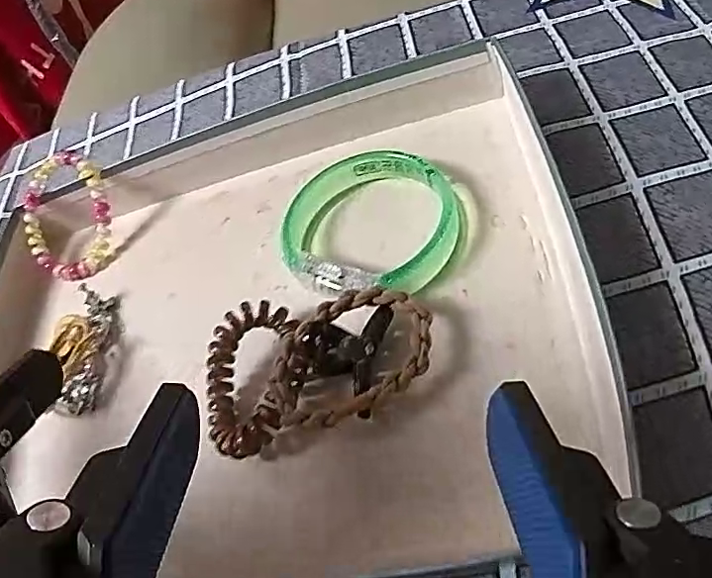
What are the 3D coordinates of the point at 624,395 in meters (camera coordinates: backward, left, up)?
(-0.155, -0.074, -0.030)

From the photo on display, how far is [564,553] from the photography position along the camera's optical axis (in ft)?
0.239

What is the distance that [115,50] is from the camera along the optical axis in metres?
0.593

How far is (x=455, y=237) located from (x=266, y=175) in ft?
0.375

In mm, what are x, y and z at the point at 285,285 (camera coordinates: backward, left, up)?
(-262, 30, 1)

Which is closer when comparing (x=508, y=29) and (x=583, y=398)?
(x=583, y=398)

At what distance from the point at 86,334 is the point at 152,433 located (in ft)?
0.669

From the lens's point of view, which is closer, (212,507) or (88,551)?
(88,551)

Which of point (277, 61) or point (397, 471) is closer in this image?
point (397, 471)

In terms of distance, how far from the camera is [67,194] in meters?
0.317

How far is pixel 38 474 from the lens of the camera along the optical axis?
0.832 ft

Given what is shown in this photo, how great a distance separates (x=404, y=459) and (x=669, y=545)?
140 millimetres

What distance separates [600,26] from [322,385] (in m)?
0.236

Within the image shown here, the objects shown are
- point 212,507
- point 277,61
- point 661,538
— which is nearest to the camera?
point 661,538

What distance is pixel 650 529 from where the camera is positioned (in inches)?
2.84

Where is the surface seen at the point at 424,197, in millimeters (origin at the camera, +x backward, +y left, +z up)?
(-262, -30, 40)

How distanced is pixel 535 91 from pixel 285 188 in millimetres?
132

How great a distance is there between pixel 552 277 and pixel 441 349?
5.0 centimetres

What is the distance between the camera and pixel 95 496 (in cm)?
8.1

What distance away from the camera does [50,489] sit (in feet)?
0.808

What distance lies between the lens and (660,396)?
18.4 centimetres

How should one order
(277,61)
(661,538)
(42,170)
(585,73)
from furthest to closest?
1. (277,61)
2. (42,170)
3. (585,73)
4. (661,538)

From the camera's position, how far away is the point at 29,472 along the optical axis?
0.838 ft
